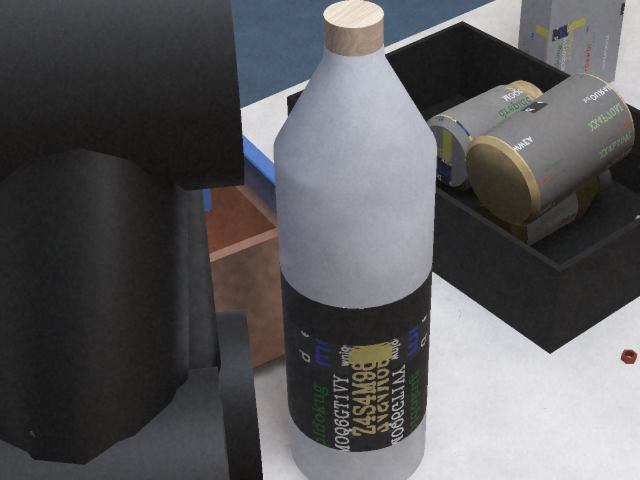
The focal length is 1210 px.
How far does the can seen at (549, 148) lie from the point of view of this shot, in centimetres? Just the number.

86

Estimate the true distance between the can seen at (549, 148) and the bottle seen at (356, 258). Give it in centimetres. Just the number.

27

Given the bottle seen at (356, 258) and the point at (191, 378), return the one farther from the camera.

bottle seen at (356, 258)

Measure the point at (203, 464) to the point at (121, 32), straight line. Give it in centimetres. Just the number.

13

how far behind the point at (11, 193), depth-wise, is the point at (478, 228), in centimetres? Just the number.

52

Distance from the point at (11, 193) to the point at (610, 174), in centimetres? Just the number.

70

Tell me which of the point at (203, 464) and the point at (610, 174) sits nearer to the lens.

point at (203, 464)

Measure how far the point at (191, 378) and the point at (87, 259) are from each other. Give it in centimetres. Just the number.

6

